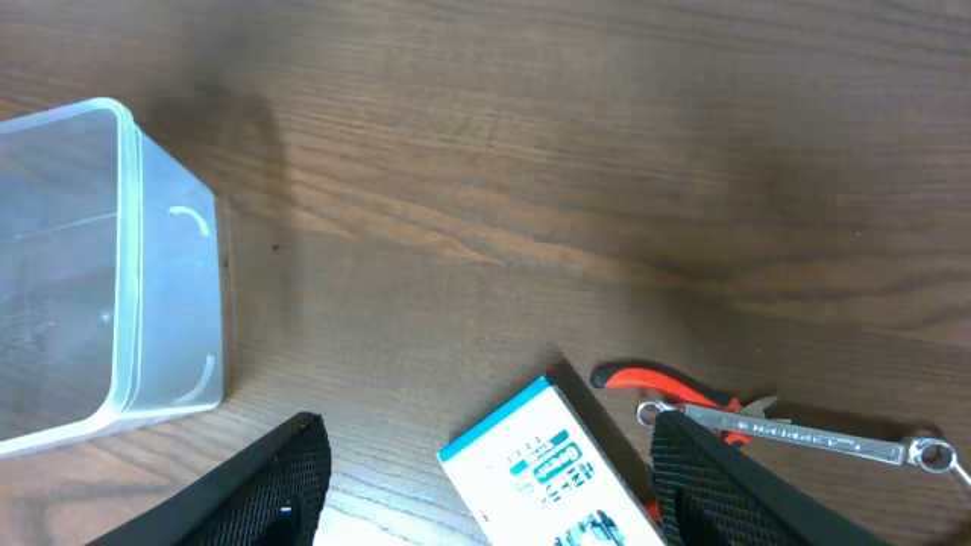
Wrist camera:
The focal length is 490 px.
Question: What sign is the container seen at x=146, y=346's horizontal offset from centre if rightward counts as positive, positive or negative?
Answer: negative

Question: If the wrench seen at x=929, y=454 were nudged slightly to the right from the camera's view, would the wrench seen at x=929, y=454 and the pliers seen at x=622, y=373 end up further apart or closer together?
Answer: further apart

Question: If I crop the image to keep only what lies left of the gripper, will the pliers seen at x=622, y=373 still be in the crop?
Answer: no

